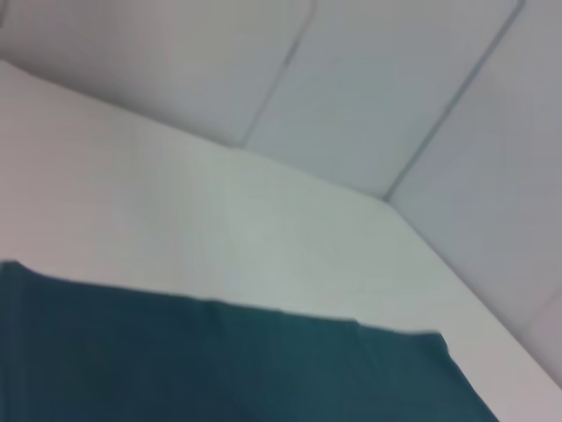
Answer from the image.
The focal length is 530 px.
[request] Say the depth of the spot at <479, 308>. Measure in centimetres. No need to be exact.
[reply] Estimated at 90 cm.
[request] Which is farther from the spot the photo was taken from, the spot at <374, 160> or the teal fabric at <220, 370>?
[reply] The spot at <374, 160> is more distant.
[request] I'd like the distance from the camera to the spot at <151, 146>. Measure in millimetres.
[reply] Close to 733 mm.
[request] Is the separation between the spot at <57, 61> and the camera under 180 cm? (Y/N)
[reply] Y
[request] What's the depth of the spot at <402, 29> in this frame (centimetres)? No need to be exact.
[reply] I'd estimate 92 cm.
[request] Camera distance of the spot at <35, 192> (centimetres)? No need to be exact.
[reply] The spot at <35, 192> sits about 51 cm away.
